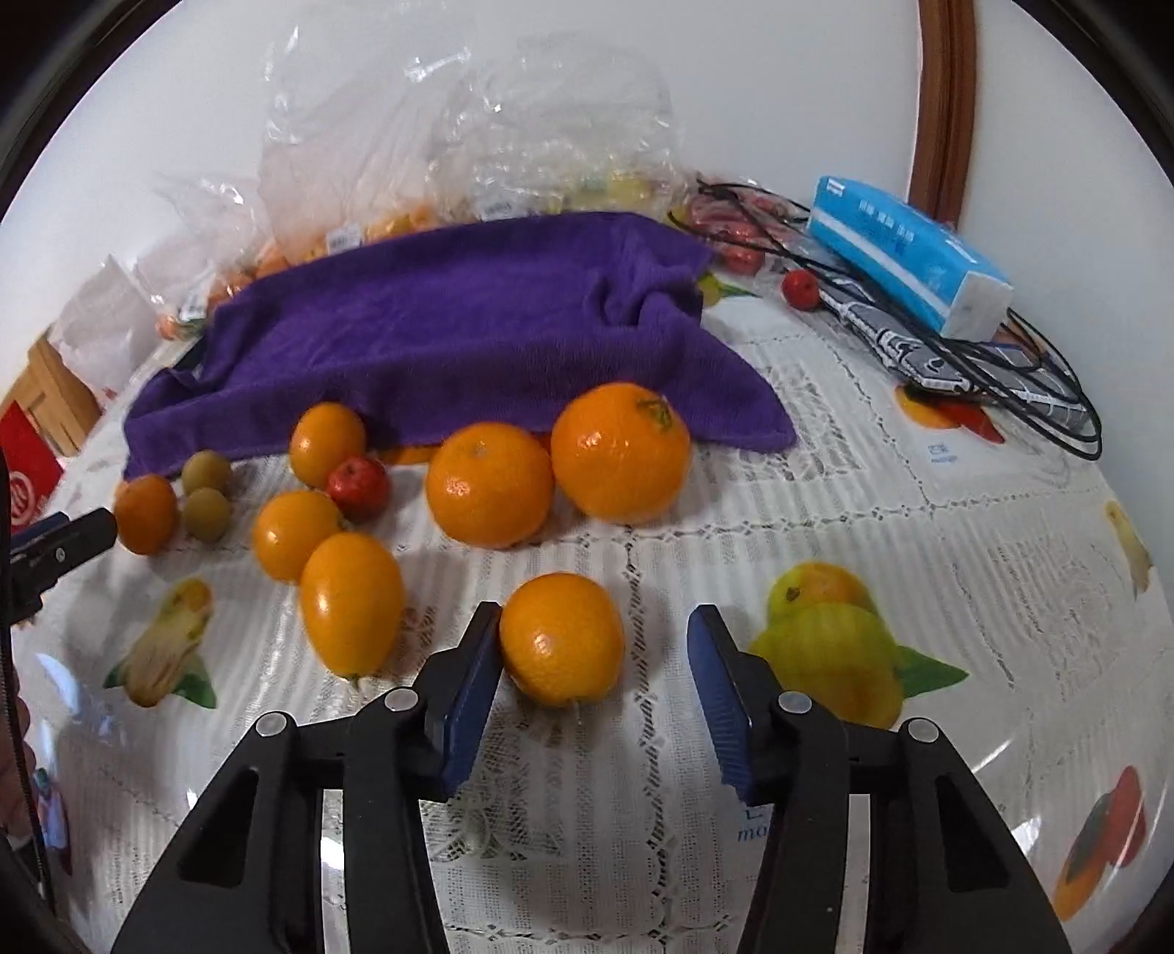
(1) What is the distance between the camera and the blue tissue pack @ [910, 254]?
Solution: 20.8 cm.
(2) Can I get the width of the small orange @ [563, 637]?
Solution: 2.9 cm.
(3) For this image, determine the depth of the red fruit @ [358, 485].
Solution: 14.5 cm.
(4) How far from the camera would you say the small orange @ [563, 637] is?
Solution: 9.8 cm.
